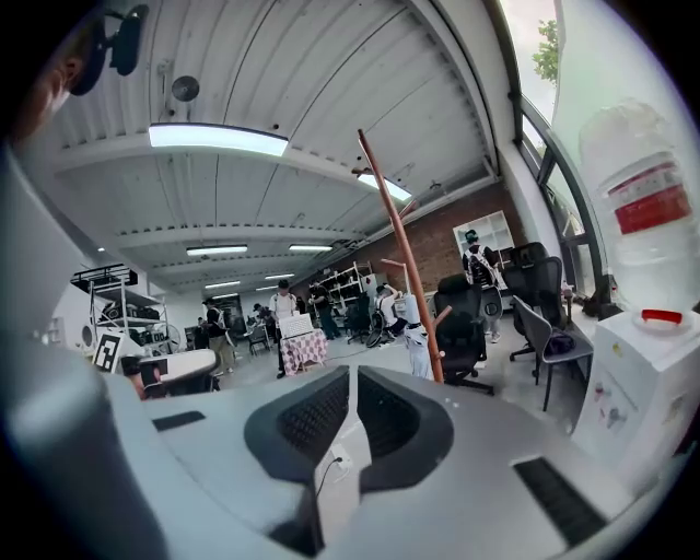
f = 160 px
At which pixel can you see a stand, and how far away, in meters? Write n/a for anything that's not in the picture. (408, 257), 0.5 m
In this picture, how far from the camera is the spot at (217, 190)? Use meters. Just the number. 1.7
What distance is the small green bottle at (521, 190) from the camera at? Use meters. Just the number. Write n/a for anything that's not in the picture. n/a
Next, the distance between the spot at (492, 388) and the spot at (334, 271). Use meters. Just the number. 5.1
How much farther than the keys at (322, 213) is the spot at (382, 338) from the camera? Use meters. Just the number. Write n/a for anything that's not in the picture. n/a
